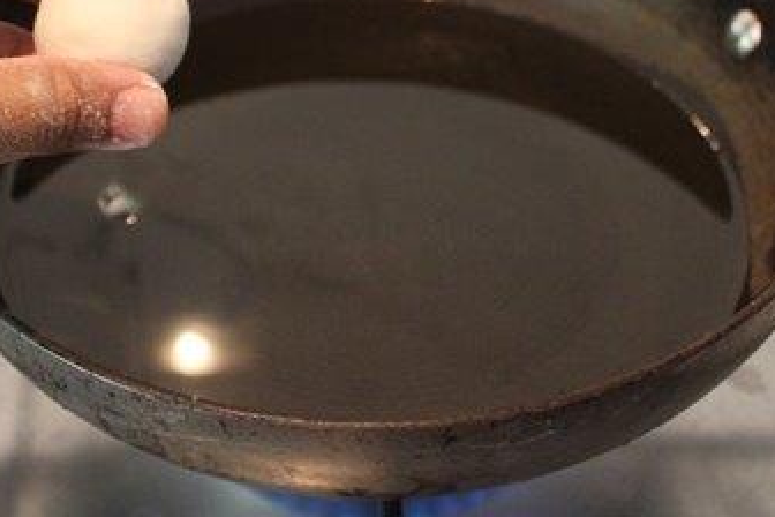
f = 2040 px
Where along the depth axis is the white dough ball at (116, 17), counting from the camera? Roughly is fine.

approximately 53 cm

